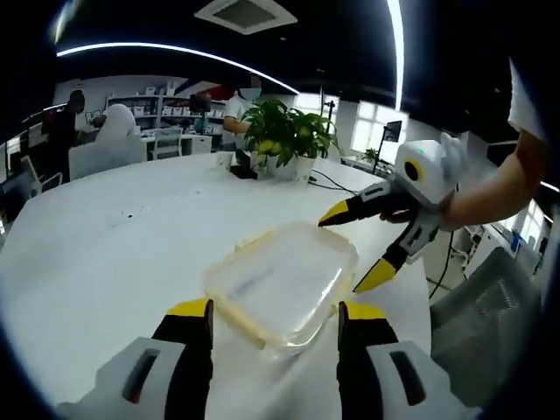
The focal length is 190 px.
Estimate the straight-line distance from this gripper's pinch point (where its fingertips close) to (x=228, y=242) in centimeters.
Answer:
20.2

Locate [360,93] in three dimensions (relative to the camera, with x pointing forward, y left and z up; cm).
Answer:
(461.8, -274.5, 406.7)

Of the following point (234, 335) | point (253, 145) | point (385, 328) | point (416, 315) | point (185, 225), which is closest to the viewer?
point (385, 328)

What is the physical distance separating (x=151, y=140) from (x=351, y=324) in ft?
10.393

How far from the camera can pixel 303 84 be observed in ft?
15.961

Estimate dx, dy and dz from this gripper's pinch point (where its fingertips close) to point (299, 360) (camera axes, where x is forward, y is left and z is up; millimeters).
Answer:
(21, -26, -95)

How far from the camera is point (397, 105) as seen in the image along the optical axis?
3.920 m

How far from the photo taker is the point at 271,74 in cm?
452.0

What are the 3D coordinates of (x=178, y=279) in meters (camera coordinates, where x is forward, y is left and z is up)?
(0.213, 0.130, -0.083)

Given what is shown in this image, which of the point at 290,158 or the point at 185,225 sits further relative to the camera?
the point at 290,158

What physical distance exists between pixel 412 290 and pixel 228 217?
1.319 feet

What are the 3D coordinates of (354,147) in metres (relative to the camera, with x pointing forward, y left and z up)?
(5.308, -2.531, 2.250)

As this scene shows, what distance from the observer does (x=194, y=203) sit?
42.2 centimetres

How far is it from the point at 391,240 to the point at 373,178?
1.148m

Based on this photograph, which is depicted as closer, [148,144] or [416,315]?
[416,315]

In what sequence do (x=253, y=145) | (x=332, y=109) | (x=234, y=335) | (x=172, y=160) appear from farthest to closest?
(x=332, y=109) → (x=172, y=160) → (x=253, y=145) → (x=234, y=335)

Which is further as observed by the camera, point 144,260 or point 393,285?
point 393,285

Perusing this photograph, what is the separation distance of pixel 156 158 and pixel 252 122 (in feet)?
8.433

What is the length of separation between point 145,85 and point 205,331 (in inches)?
250.73

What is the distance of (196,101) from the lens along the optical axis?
345.4cm

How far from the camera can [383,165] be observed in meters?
3.057

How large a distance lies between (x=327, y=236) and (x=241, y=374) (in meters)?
0.191

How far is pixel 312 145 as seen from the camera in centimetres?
66.5

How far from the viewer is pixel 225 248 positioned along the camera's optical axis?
11.62 inches

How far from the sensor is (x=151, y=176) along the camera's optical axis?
56.5cm

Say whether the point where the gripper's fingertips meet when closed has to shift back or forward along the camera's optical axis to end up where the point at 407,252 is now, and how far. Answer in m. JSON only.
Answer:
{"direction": "forward", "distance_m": 0.032}

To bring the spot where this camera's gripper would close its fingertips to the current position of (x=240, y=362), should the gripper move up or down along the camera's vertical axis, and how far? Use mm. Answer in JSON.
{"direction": "down", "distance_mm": 90}
